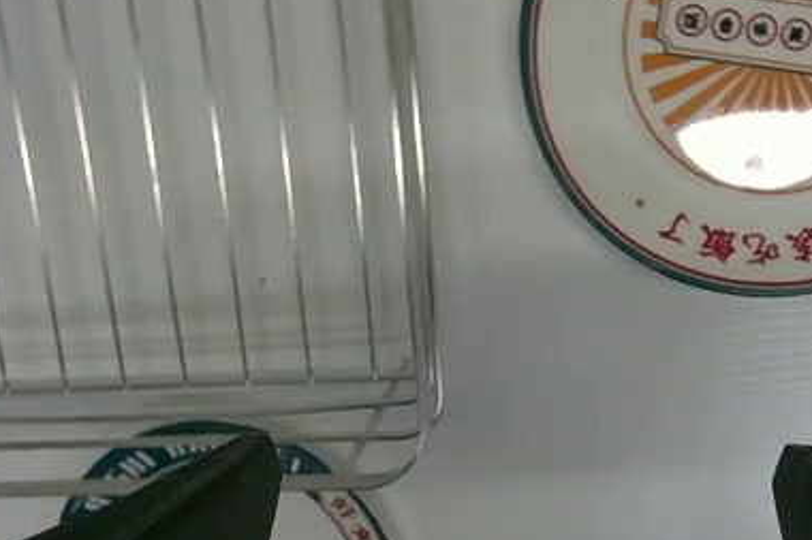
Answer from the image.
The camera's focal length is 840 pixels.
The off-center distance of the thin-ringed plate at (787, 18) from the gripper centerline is 10.8 cm to the right.
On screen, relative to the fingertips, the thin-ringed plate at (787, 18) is higher.
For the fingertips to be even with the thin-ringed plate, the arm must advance 23.9 cm.
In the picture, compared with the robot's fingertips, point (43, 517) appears lower.
